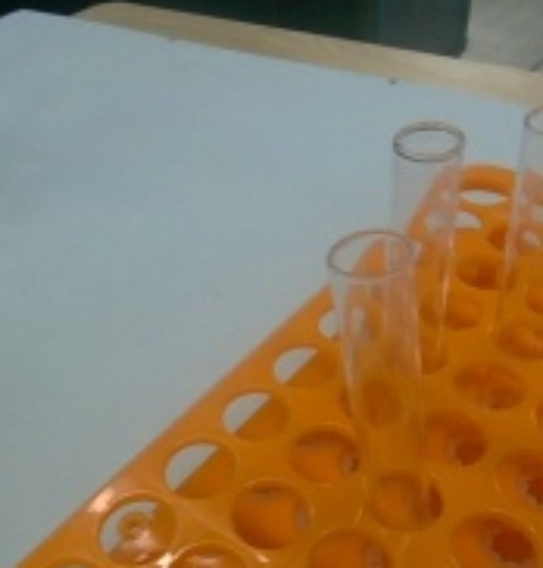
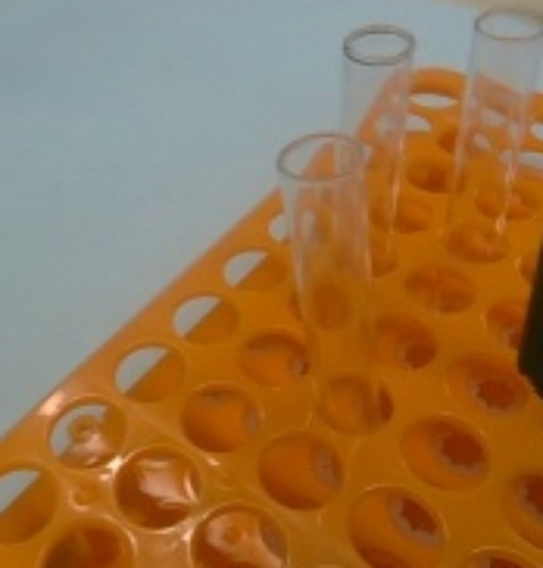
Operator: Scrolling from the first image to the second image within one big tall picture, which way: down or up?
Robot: down
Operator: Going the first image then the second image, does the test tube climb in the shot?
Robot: yes
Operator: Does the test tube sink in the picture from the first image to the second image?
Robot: no
